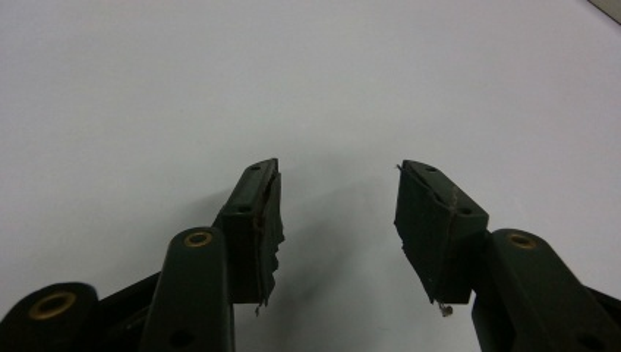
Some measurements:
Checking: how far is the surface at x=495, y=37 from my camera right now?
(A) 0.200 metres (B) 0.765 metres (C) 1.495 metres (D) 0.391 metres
(A)
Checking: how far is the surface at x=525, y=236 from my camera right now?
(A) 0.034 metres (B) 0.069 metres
(B)
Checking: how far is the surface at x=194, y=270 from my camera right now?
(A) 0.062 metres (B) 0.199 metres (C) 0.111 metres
(A)
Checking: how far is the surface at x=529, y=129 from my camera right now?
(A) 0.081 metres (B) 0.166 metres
(B)
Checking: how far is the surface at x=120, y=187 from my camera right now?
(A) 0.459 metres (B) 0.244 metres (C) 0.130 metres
(C)
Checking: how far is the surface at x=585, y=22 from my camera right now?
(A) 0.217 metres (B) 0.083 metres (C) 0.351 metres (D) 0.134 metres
(A)
